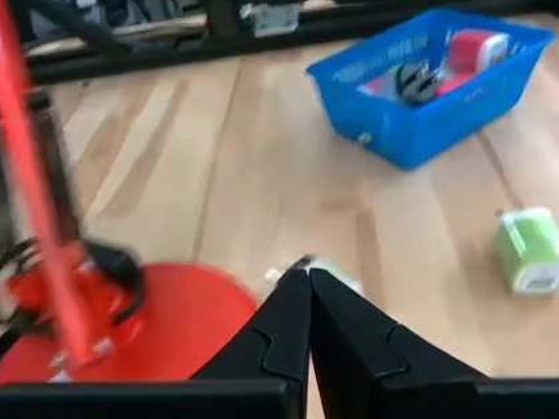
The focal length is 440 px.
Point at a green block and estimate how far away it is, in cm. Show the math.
Pixel: (531, 250)
Endpoints: (518, 210), (549, 293)
Apparent size = sqrt((549 - 518)**2 + (293 - 210)**2) = 89 px
Real size ~ 4.6 cm
Depth = focal length * real size / apparent size = 440 * 4.6 / 89 = 22.7 cm
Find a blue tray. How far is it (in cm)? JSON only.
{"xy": [427, 82], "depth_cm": 31.5}
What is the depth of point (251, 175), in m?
0.35
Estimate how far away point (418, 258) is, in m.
0.26
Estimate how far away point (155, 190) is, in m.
0.36
